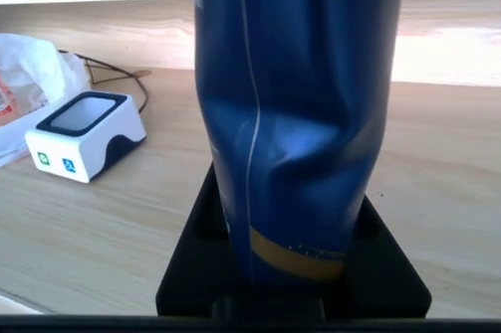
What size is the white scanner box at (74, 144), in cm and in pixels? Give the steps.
Physical size ~ 14.1 cm
Edge pixels: (39, 169), (133, 103)
Size in pixels = sqrt((133 - 39)**2 + (169 - 103)**2) = 115 px
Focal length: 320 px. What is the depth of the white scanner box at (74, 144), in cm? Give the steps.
Distance = focal length * physical size / size in pixels = 320 * 14.1 / 115 = 39.2 cm
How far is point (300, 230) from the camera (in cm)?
6.0
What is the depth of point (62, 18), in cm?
71.9
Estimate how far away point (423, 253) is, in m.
0.267
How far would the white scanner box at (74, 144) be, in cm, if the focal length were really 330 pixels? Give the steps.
Distance = focal length * physical size / size in pixels = 330 * 14.1 / 115 = 40.5 cm
